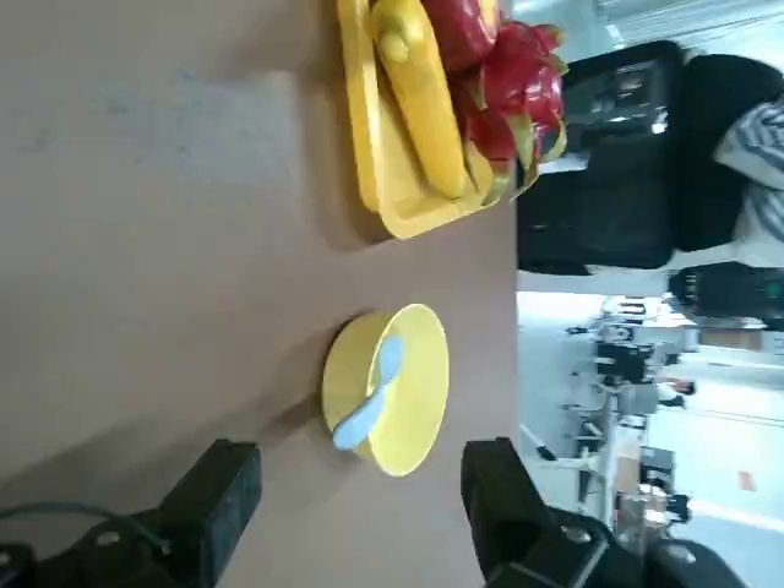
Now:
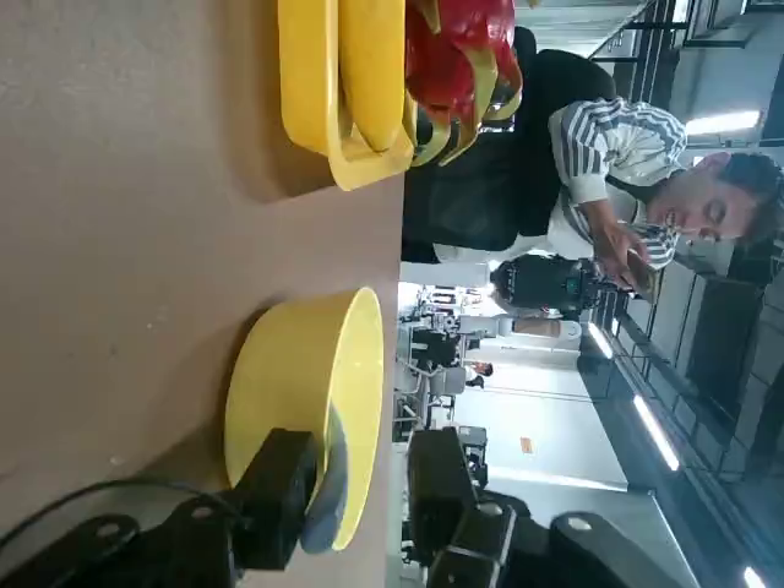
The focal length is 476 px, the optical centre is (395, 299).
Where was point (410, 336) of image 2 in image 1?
[595, 349]
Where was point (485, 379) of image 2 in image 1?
[686, 398]
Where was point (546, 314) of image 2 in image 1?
[743, 323]
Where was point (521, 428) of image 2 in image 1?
[738, 459]
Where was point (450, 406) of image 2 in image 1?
[642, 426]
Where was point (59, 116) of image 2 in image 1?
[222, 237]
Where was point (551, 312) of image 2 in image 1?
[750, 322]
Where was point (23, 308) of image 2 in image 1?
[210, 321]
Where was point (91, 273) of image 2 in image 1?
[238, 305]
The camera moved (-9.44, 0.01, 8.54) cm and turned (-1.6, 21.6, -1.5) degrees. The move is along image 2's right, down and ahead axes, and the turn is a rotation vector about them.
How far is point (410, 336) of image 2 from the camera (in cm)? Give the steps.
Match in image 1: (595, 349)
Lens distortion: small
Without the rotation = (595, 349) rotated by (1.6, -21.6, 1.5) degrees = (404, 335)
Disparity in x = 404 - 410 = -6 px, too small to triangulate
Depth by eye ≈ 593.9 cm
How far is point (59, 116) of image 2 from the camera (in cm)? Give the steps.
Match in image 1: (222, 237)
Lens distortion: small
Without the rotation = (222, 237) rotated by (1.6, -21.6, 1.5) degrees = (-26, 197)
Disparity in x = -26 - 59 = -85 px
Pixels from centre = -26 - 395 = -421 px
Depth = (focal length × move right - pixels from centre × move ahead) / disparity = (476 × (-9.44) - (-421) × 8.54) / (-85) = (-4493.44 - (-3595.34)) / (-85) = -898.1 / (-85) = 10.6 cm
